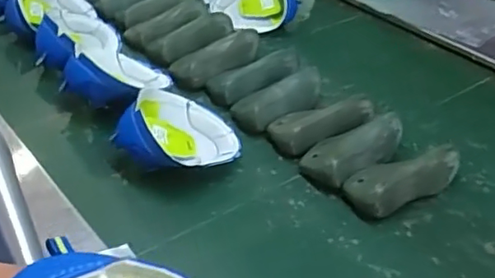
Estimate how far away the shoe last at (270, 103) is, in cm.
95.3
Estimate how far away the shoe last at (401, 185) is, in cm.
79.9
